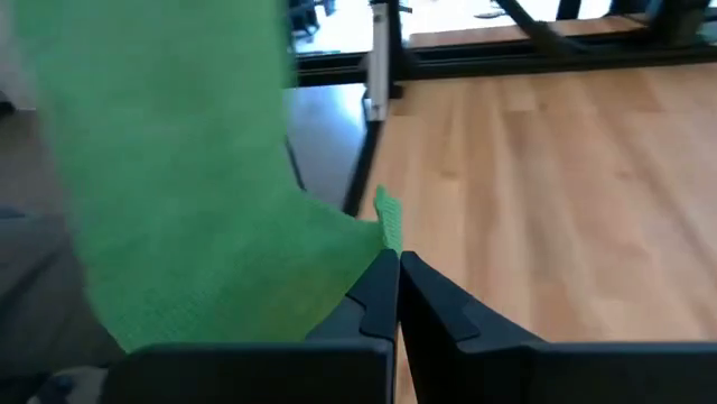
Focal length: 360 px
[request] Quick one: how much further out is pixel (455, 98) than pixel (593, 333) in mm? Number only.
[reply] 248
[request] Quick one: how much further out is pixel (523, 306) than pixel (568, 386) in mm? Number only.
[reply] 222
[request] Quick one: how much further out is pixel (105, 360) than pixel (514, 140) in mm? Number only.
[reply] 103
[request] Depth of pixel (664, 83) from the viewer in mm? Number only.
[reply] 431
